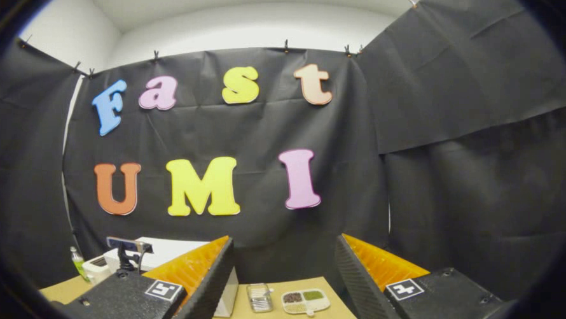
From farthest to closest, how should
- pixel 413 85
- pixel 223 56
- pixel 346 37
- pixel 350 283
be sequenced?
pixel 346 37 → pixel 223 56 → pixel 413 85 → pixel 350 283

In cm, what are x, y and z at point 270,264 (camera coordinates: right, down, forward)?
(-5.5, 56.8, 85.1)

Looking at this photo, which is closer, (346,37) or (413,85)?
(413,85)

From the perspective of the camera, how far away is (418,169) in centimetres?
74.5

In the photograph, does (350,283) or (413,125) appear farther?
(413,125)

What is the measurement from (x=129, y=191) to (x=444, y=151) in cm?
141.7

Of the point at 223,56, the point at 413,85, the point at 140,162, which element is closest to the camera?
the point at 413,85

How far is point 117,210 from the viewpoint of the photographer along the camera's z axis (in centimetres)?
76.0

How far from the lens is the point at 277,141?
965mm

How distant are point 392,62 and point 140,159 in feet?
4.549

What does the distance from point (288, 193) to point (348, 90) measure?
2.375 ft

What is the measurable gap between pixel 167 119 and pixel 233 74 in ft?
1.432

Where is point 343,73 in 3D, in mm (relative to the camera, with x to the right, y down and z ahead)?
(367, -581, 1082)

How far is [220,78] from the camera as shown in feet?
3.185

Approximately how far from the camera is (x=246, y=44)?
1.051 meters

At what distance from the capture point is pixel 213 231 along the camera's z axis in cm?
84.8

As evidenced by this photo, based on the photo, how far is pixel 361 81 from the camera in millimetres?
1074

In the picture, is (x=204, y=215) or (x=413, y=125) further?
(x=204, y=215)

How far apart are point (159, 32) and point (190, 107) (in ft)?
3.915

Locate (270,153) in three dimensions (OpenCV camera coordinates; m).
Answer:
(-0.058, -0.034, 0.950)

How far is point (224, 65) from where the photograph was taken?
38.73 inches

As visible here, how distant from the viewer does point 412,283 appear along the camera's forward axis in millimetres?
64

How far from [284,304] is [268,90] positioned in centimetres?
109.4
